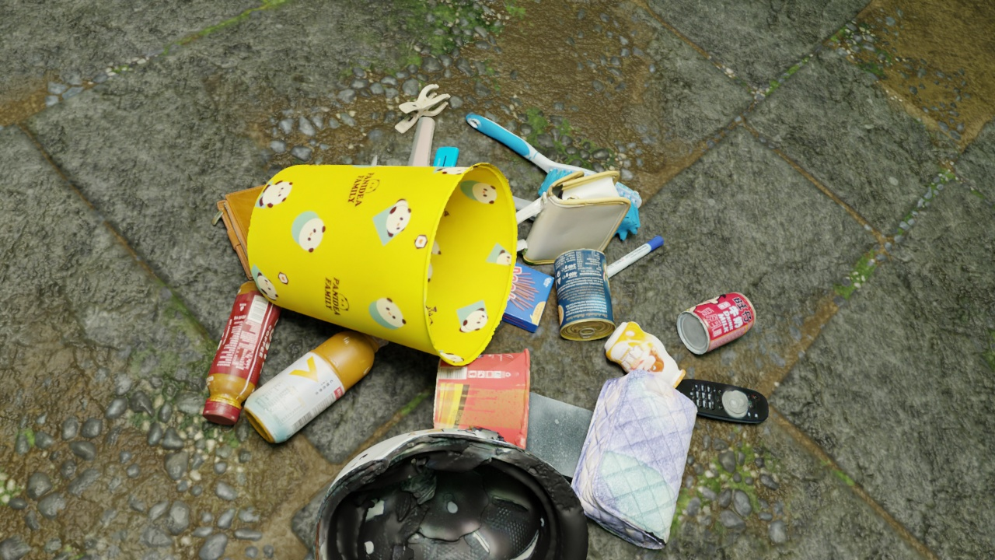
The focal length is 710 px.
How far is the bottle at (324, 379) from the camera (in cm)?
87.0
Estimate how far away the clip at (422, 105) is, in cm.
112.0
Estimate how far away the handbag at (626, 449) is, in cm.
89.4
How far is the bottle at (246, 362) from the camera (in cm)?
87.0
